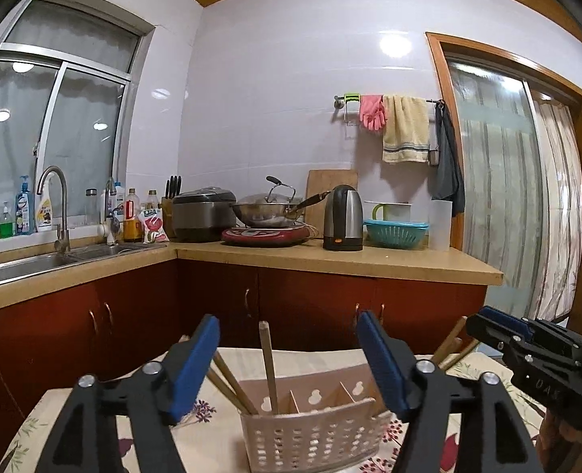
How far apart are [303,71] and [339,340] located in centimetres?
140.3

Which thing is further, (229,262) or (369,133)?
(369,133)

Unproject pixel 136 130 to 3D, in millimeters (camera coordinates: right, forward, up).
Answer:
(-931, 1184, 665)

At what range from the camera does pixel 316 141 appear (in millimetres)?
1243

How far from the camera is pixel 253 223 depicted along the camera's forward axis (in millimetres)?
989

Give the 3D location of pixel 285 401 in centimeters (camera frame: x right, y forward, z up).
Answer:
(-0.6, 24.1, -19.1)

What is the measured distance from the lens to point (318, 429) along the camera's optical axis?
7.52 inches

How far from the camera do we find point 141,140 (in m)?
1.234

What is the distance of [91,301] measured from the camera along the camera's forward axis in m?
0.520

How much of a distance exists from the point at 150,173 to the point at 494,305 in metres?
2.374

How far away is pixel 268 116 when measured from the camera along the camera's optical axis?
4.326 ft

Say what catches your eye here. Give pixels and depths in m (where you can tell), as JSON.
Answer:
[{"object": "utensil basket", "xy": [310, 439], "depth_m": 0.192}, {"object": "chopstick", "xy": [267, 366]}]

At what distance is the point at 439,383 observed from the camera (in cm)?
6.1

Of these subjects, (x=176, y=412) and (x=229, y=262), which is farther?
(x=229, y=262)

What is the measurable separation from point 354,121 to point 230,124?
748mm

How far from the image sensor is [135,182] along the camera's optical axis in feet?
4.034

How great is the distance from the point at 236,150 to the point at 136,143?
63.9cm

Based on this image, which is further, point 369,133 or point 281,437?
point 369,133
